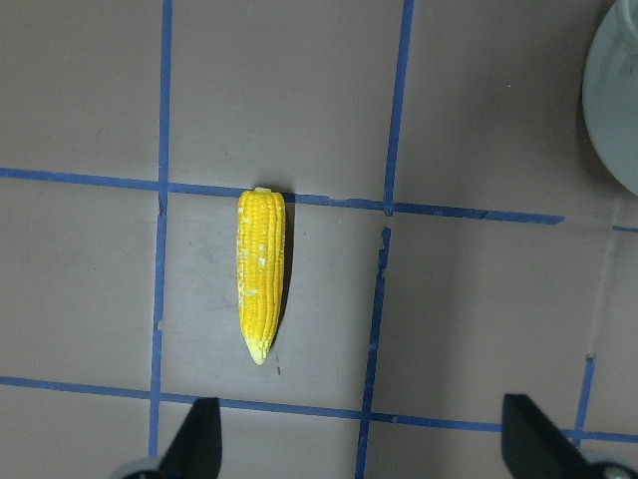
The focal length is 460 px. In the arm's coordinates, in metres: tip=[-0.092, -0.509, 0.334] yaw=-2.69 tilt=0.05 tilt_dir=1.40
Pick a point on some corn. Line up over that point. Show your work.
Corn: pixel (262, 210)
Where the gripper would land: (342, 249)
Gap right in the picture ≈ -0.079 m
Gap up in the picture ≈ 0.045 m
Picture right, in the arm's axes = (cos(yaw), sin(yaw)) = (cos(-2.69), sin(-2.69)) = (-0.900, -0.436)
Picture up, in the arm's axes = (-sin(yaw), cos(yaw)) = (0.436, -0.900)
Move = gap right * picture right + gap up * picture up = -0.079 * (-0.900, -0.436) + 0.045 * (0.436, -0.900) = (0.091, -0.006) m
Goal = tip + move = (-0.092, -0.509) + (0.091, -0.006) = (-0.001, -0.515) m
Length of the move = sqrt(0.091^2 + (-0.006)^2) = 0.091 m
Already lined up (within 0.02 m)? 0.091 >= 0.02, so no
